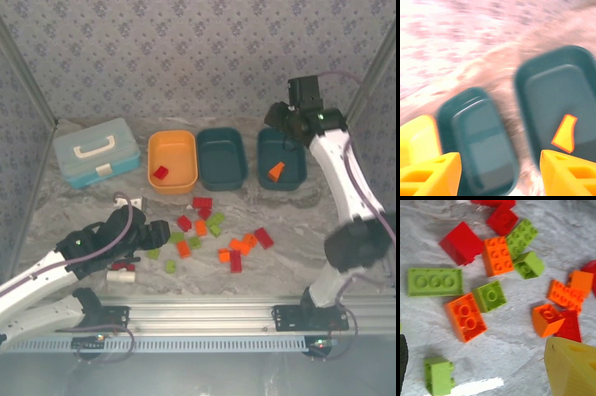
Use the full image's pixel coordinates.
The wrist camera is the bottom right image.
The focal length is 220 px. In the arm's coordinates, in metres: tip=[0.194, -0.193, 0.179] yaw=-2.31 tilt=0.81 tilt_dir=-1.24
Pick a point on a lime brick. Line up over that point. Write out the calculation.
Lime brick: pixel (439, 376)
Where the gripper would land: (406, 332)
Offset right in the picture: about 0.029 m
Offset up in the picture: about -0.040 m
Picture right, in the arm's axes = (cos(yaw), sin(yaw)) = (cos(-2.31), sin(-2.31)) = (-0.674, -0.739)
Picture up, in the arm's axes = (-sin(yaw), cos(yaw)) = (0.739, -0.674)
Move = offset right * picture right + offset up * picture up = 0.029 * (-0.674, -0.739) + (-0.040) * (0.739, -0.674) = (-0.049, 0.006) m
New position = tip + move = (0.194, -0.193) + (-0.049, 0.006) = (0.145, -0.187) m
Distance to move = sqrt((-0.049)^2 + 0.006^2) = 0.049 m
Already lined up (within 0.02 m)? 0.049 >= 0.02, so no
